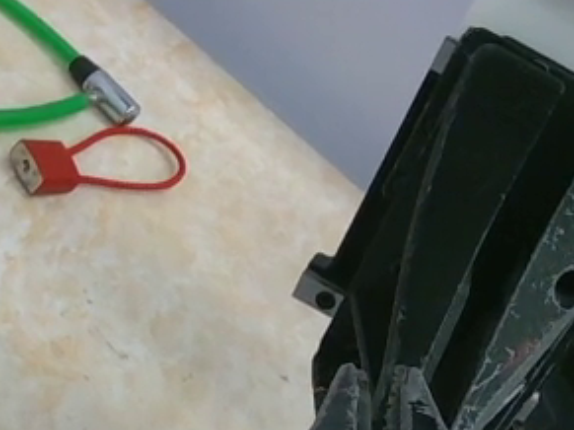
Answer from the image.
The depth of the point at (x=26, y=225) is 491 mm.
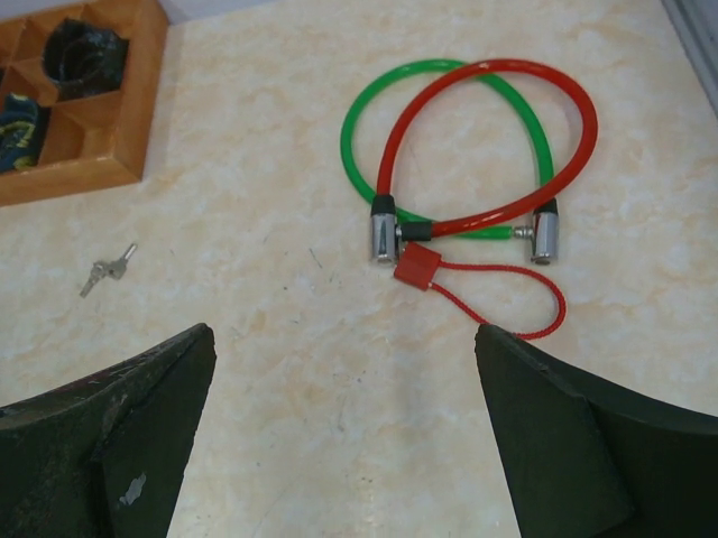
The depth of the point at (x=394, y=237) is 372 mm.
